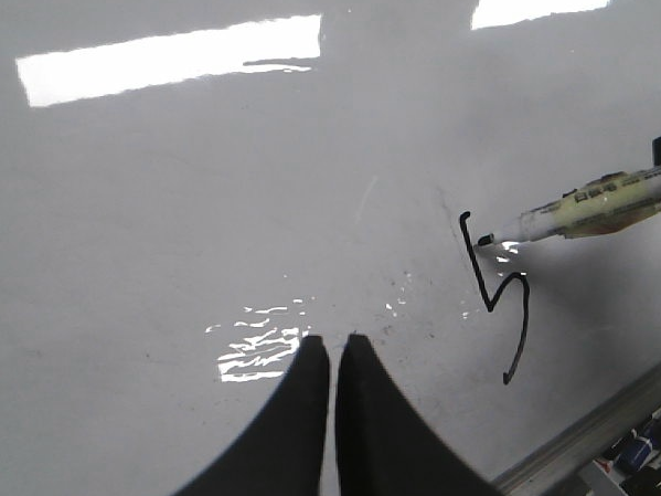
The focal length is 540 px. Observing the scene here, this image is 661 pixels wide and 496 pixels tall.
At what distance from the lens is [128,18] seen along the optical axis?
225 mm

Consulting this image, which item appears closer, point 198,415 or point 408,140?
point 198,415

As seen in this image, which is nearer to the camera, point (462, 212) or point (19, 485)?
point (19, 485)

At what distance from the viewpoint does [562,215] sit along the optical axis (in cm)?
26.1

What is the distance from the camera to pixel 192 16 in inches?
9.28

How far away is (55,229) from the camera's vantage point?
206 mm

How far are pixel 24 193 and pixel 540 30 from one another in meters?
0.29

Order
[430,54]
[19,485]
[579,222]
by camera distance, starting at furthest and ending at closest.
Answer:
[430,54] → [579,222] → [19,485]

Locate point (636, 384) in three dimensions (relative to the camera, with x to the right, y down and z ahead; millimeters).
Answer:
(178, 79, 323)

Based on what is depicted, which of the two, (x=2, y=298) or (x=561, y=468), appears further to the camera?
(x=561, y=468)

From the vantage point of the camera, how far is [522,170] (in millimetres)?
307

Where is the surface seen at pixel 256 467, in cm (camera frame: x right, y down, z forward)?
(-0.9, 2.7, 6.9)

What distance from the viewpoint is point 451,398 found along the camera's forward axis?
265 mm

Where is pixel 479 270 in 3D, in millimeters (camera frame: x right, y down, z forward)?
(78, 11, 284)

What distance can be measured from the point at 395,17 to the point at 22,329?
0.23m

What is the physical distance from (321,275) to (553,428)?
0.15 metres

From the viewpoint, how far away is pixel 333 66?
10.38 inches

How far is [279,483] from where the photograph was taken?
6.6 centimetres

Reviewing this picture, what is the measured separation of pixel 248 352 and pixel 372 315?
6.0 centimetres

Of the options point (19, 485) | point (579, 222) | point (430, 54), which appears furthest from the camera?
point (430, 54)

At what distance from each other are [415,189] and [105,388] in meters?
0.17

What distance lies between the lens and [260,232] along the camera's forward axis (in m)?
0.24

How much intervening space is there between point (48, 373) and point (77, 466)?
0.03 meters
